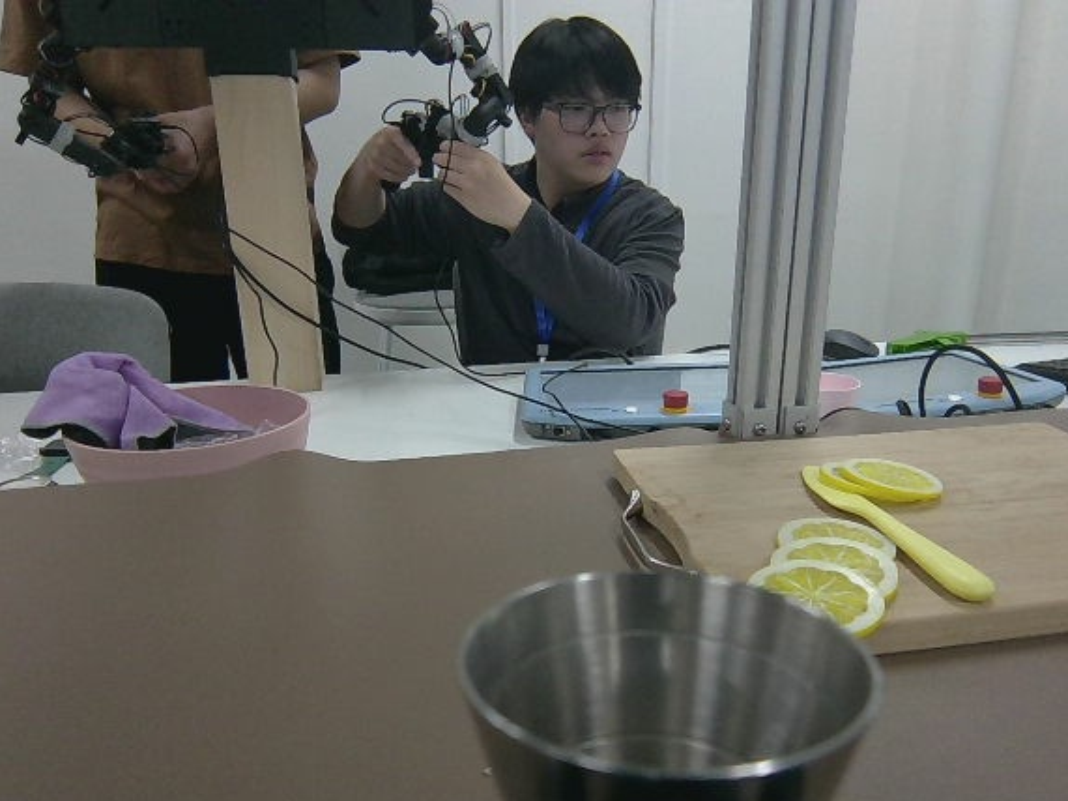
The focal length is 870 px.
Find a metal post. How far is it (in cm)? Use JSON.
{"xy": [801, 38], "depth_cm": 55.3}
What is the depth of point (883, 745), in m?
0.32
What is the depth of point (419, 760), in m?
0.32
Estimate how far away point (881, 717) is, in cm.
33.9
